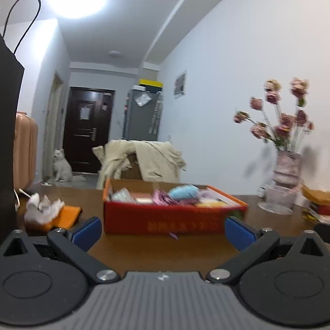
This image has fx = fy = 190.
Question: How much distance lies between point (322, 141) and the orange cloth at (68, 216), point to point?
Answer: around 98 cm

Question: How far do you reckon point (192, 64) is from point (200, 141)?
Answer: around 102 cm

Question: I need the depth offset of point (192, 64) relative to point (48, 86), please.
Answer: around -56 cm

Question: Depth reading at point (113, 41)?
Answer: around 289 cm

